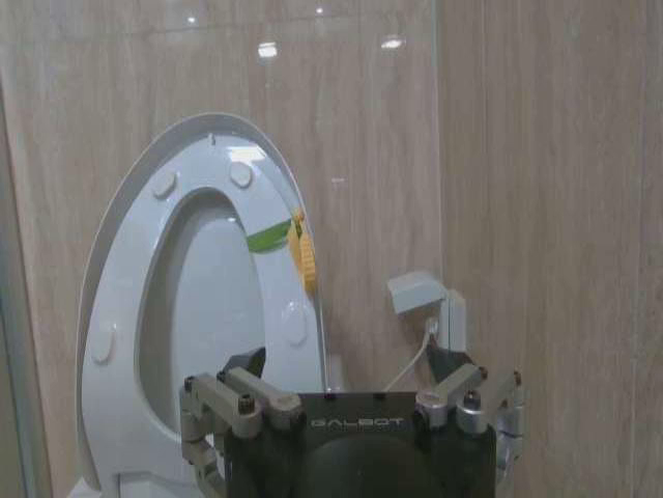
Operator: So how far away from us is the point at 537,160 in this picture, in centimetres?
Robot: 44.9
Operator: From the camera's point of view, which is nearer: the point at 426,63 or the point at 605,123?
Robot: point at 605,123
Operator: The point at 605,123 from the point at 422,305, distance, in centimetres?
Robot: 48.6
Operator: What distance is the point at 543,448 from the camera at, in centimetres?
Robot: 45.1
